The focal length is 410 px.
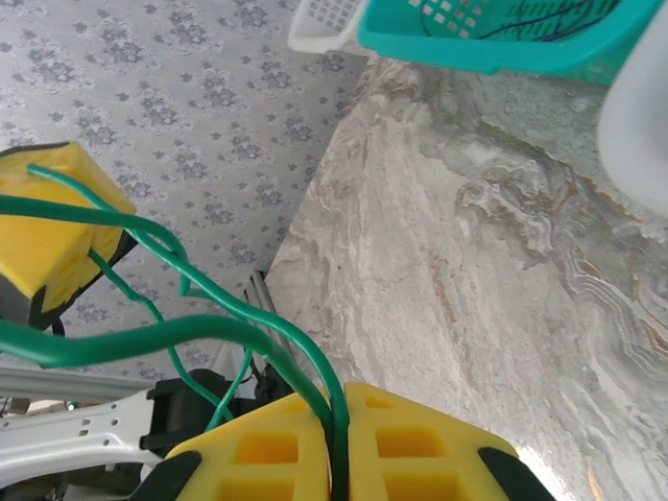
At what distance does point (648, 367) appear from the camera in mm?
200

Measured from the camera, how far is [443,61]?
23.8cm

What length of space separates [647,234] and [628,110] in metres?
0.11

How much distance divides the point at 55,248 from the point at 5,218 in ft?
0.05

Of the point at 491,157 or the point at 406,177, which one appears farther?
the point at 406,177

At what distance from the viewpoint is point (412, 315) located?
1.159 feet

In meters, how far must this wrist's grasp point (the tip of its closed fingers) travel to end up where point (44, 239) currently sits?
0.10

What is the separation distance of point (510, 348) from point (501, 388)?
0.03 m

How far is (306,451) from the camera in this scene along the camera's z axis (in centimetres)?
6.4

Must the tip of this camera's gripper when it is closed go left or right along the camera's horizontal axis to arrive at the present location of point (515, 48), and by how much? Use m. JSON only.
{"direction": "right", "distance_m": 0.084}

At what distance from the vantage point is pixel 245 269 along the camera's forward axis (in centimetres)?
72.1

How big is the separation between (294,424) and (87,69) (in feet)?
1.97

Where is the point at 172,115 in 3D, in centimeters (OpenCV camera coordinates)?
(-23.0, -19.2, 57.2)

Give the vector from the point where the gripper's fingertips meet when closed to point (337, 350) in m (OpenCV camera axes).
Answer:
(0.001, 0.071, 0.343)

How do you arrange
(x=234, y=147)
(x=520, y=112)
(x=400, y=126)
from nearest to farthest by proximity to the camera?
(x=520, y=112) → (x=400, y=126) → (x=234, y=147)

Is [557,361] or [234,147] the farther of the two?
[234,147]

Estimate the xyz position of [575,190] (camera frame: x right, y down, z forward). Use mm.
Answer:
(153, -38, 257)

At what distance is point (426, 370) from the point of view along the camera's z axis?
0.32m

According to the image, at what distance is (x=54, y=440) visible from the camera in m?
0.39

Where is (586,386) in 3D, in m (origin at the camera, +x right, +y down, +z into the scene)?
(0.138, 0.075, 0.222)

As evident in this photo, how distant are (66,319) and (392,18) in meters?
0.65

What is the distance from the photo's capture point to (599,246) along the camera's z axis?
0.23m

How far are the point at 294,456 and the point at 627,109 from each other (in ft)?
0.50

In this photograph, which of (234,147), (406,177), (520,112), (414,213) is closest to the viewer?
(520,112)

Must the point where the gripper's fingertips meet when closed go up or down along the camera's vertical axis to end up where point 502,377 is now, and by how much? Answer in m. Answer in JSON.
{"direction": "down", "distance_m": 0.047}

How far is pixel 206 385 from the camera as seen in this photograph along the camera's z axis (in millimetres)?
414

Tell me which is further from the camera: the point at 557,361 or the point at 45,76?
the point at 45,76
